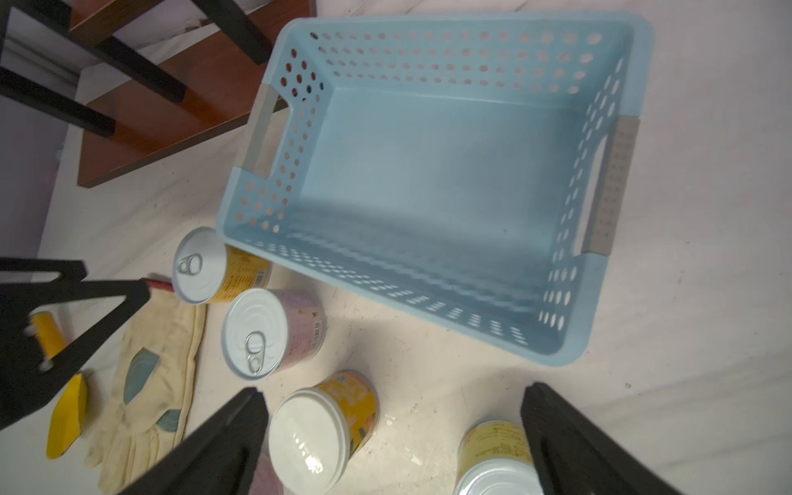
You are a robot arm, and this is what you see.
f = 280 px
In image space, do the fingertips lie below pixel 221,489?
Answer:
No.
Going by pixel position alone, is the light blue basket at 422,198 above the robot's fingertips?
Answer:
Yes.
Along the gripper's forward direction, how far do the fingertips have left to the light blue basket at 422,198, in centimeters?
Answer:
It's 21.3 cm.
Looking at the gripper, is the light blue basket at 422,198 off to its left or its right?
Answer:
Right for the light blue basket at 422,198.
